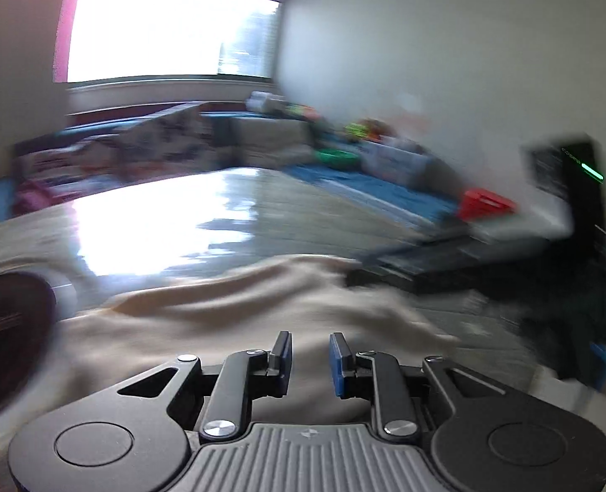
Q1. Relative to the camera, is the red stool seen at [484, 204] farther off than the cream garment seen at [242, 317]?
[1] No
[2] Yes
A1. [2] Yes

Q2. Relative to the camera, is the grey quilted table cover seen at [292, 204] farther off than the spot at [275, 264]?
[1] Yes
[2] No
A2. [1] Yes

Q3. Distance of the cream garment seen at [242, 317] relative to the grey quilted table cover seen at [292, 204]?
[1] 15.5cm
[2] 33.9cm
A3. [2] 33.9cm

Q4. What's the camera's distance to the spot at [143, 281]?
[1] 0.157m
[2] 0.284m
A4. [2] 0.284m

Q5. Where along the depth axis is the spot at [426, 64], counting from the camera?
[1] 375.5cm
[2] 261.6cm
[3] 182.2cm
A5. [3] 182.2cm

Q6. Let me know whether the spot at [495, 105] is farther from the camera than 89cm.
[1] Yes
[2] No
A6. [1] Yes

